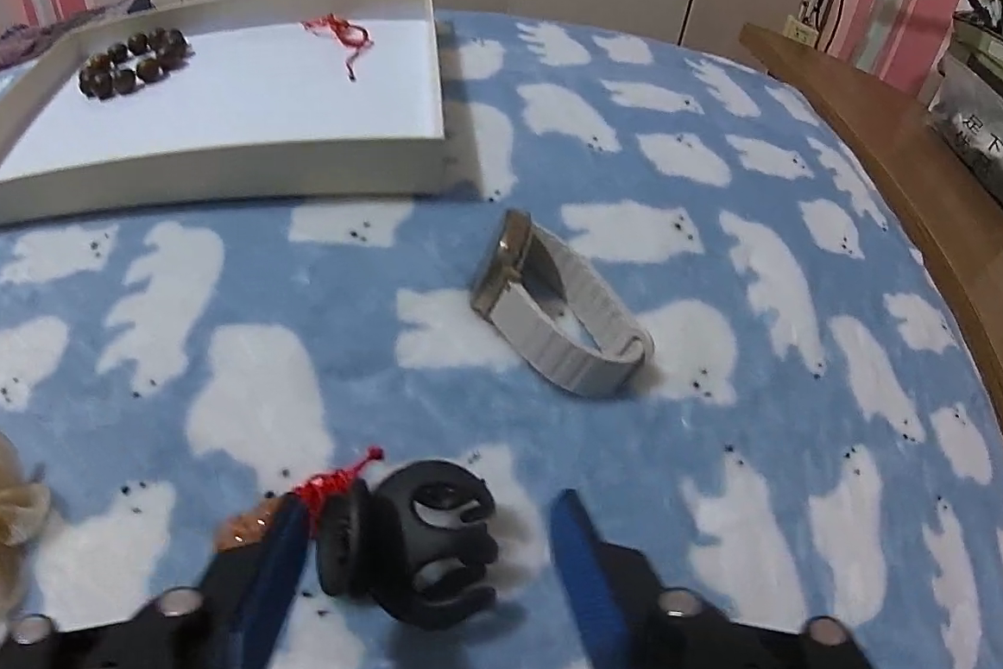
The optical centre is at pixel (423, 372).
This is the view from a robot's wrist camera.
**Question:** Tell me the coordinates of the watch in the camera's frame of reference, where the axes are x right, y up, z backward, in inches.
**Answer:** (1.4, 1.6, -7.5)

